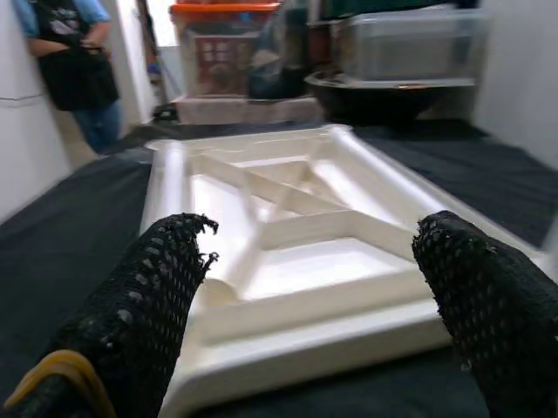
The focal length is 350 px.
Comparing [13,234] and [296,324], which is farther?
[13,234]

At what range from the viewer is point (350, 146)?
0.539 metres

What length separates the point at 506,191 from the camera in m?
0.492

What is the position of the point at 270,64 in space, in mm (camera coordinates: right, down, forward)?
(-35, -433, 1098)

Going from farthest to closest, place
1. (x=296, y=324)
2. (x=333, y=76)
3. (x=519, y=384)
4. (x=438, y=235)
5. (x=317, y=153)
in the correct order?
(x=333, y=76)
(x=317, y=153)
(x=296, y=324)
(x=438, y=235)
(x=519, y=384)

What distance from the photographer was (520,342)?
6.3 centimetres

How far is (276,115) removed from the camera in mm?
1142

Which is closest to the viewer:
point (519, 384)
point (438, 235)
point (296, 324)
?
point (519, 384)

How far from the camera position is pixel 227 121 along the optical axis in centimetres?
115.2

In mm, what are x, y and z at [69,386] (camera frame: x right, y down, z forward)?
(-33, 29, 54)

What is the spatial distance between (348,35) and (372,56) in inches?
4.45

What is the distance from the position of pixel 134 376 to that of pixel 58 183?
0.610 m

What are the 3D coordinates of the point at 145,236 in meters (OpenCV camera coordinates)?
(-0.033, 0.008, 0.085)

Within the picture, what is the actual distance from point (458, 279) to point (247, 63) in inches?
44.33

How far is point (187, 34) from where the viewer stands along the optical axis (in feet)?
3.547

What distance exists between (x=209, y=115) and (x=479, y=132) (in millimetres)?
775

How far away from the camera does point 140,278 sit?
6.8 centimetres

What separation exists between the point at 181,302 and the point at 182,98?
117.0 centimetres

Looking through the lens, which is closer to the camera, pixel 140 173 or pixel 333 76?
pixel 140 173

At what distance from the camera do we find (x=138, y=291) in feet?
0.215

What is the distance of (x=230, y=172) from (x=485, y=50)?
2.139 ft

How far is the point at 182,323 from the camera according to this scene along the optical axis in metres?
0.080

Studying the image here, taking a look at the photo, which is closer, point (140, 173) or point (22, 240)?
point (22, 240)
